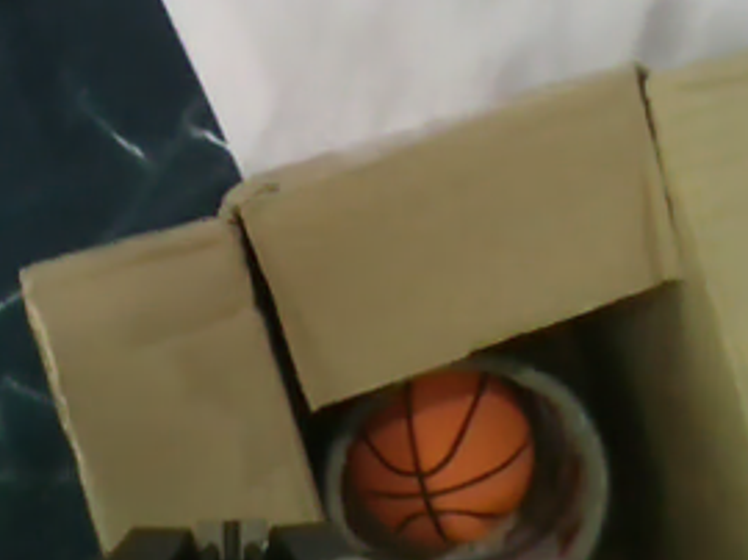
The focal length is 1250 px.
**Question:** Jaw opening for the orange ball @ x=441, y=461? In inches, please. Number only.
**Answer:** 2.3

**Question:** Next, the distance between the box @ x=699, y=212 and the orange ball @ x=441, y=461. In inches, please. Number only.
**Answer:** 4.8

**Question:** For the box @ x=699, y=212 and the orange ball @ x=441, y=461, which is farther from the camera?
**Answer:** orange ball

